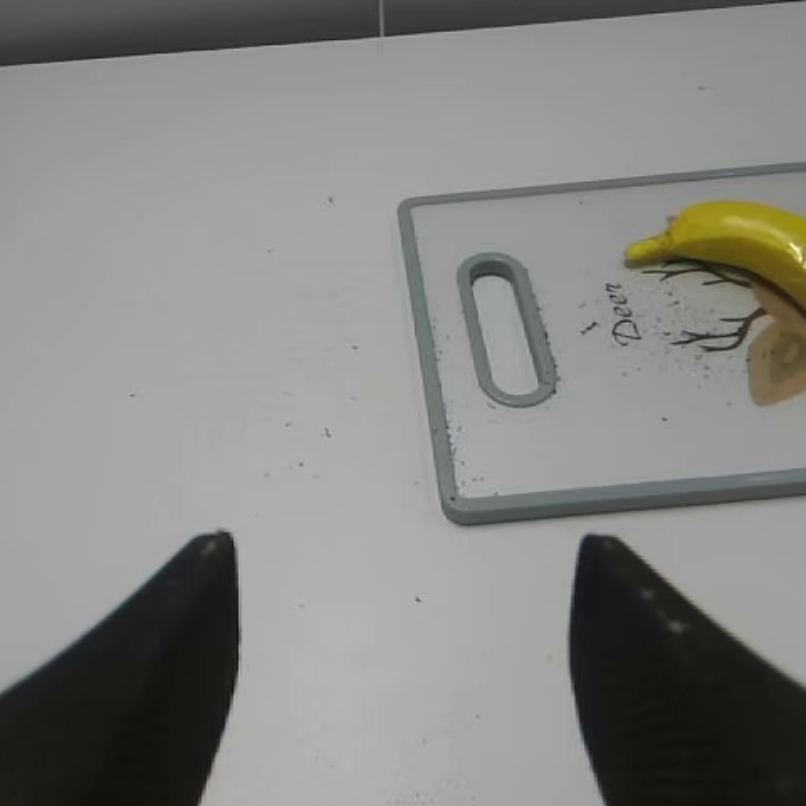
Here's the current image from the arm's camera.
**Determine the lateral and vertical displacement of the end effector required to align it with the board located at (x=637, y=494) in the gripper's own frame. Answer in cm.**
Right 10.9 cm; down 10.9 cm

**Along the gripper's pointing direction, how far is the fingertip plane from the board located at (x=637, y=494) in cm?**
Approx. 23.4 cm

